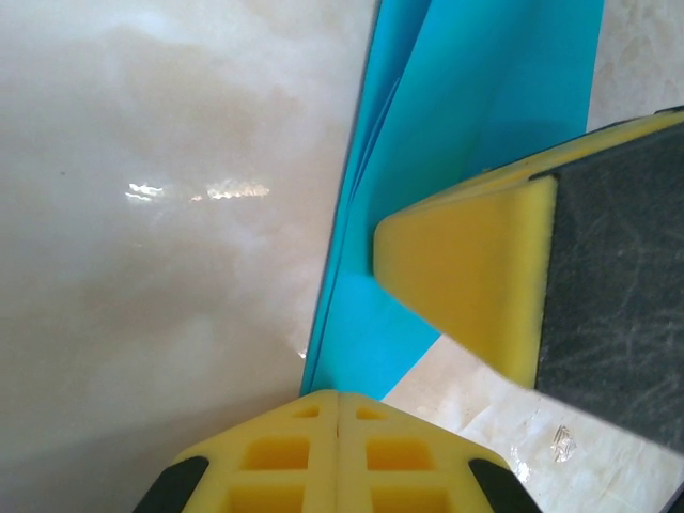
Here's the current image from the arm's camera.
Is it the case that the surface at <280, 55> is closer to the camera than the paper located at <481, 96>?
Yes
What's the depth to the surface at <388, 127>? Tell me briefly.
9.5 cm from the camera.
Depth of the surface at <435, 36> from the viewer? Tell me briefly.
It's roughly 10.1 cm from the lens.
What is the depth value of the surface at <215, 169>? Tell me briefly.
Depth: 7.4 cm.
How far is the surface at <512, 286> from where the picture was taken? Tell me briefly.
Depth: 6.7 cm.
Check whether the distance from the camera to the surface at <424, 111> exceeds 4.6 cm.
Yes
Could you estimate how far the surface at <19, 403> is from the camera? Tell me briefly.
Maybe 6.1 cm.
